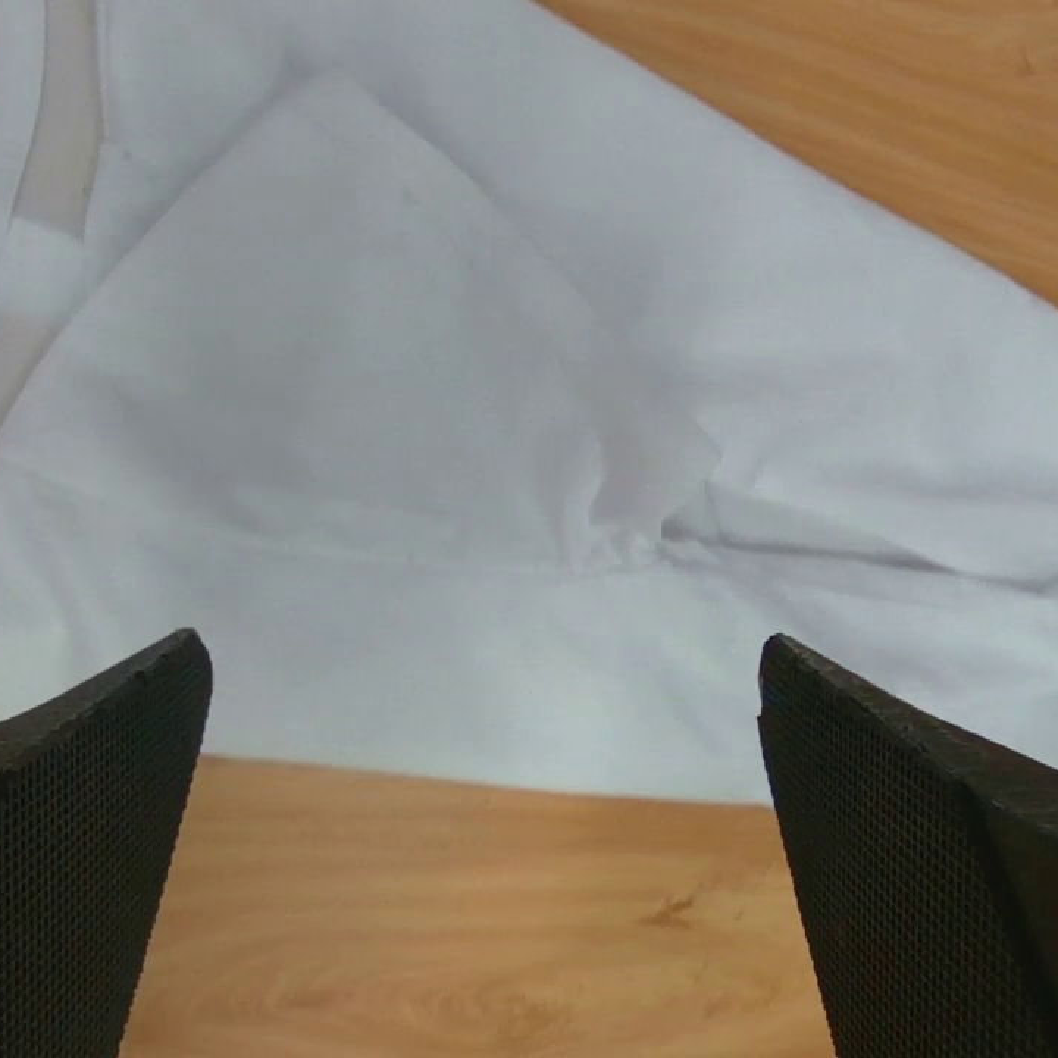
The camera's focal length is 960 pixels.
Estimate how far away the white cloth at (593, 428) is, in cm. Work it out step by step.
Physical span: about 23.6 cm
Opposite edges: (558, 790), (630, 61)
Apparent span = sqrt((630 - 558)^2 + (790 - 61)^2) = 733 px
Distance = focal length * physical span / apparent span = 960 * 23.6 / 733 = 30.9 cm
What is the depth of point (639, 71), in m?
0.287
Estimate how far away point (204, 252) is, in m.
0.260
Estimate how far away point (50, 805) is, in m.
0.096
